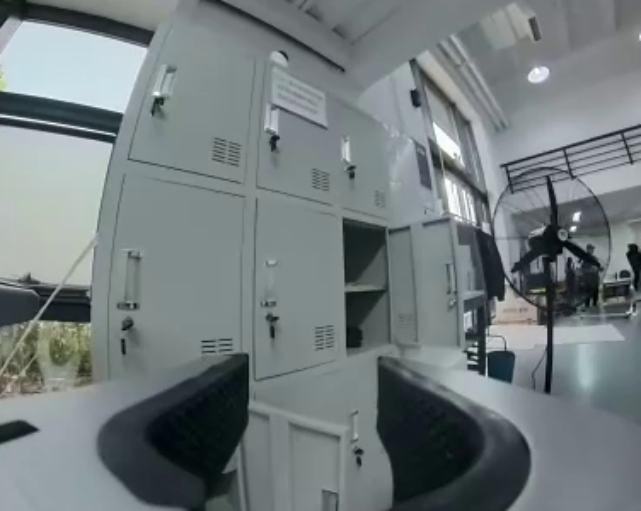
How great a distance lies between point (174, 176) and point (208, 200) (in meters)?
0.086

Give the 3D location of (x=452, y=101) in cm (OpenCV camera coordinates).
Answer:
(271.1, -307.1, 436.1)

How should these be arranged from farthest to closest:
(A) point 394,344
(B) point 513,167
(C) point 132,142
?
(B) point 513,167, (A) point 394,344, (C) point 132,142

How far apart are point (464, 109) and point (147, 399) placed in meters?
6.361

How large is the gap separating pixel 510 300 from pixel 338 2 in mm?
4722

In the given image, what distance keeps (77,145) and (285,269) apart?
1140 millimetres

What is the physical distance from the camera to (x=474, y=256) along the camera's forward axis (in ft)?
7.227

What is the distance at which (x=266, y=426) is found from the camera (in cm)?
46.3

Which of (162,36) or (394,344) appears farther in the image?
(394,344)

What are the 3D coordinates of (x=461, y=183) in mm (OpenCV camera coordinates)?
(2395, -1194, 3958)

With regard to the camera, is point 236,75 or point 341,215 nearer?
point 236,75

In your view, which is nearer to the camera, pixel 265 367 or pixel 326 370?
pixel 265 367

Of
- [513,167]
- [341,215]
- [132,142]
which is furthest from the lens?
[513,167]

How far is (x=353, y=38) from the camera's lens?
1.492 metres

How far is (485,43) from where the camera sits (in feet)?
10.880

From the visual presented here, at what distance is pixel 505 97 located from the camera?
435.5cm

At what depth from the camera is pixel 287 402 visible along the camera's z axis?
579mm

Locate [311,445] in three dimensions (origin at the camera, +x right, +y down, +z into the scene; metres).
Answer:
(-0.015, 0.344, 0.414)

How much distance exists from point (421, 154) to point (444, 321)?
1.964 meters

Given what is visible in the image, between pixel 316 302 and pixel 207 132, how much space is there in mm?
496

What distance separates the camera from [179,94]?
47.0 cm

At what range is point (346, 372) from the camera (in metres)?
0.718

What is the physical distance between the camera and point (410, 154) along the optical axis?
1297mm
